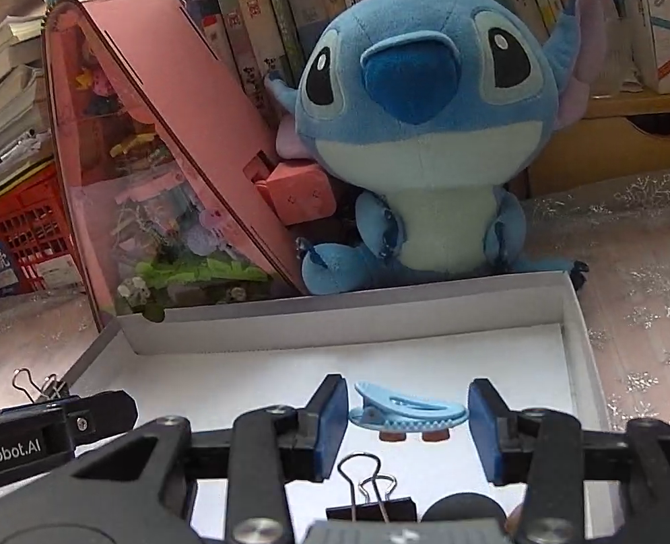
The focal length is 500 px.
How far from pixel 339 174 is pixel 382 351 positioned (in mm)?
102

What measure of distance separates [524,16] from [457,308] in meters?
0.25

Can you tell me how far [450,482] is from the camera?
189 millimetres

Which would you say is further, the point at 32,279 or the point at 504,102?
the point at 32,279

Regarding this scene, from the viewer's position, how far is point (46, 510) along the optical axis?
0.06 meters

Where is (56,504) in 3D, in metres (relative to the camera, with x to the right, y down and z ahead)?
(-0.041, 0.033, 0.058)

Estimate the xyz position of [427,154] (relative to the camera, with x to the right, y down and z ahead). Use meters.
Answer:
(0.045, -0.058, 0.240)

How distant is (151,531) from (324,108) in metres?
0.23

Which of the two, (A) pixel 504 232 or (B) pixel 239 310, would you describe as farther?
(B) pixel 239 310

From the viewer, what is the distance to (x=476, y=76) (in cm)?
22.0

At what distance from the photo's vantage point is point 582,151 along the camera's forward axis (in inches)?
12.47

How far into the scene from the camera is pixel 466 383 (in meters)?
0.23

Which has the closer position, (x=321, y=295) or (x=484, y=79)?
(x=484, y=79)

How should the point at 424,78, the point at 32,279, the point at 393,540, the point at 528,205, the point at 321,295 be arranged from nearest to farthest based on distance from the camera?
the point at 393,540, the point at 424,78, the point at 321,295, the point at 528,205, the point at 32,279

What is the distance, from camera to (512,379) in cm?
22.6

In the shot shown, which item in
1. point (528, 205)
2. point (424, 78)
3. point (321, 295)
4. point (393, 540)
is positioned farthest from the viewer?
point (528, 205)

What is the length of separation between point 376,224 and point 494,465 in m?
0.20

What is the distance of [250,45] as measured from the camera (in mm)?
372

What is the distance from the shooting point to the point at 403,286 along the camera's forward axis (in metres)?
0.28

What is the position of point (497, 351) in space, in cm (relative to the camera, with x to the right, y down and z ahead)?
(8.2, 4.1, 24.5)

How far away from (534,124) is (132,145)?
0.799ft

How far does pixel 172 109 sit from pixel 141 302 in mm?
139

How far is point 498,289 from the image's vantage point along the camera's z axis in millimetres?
247
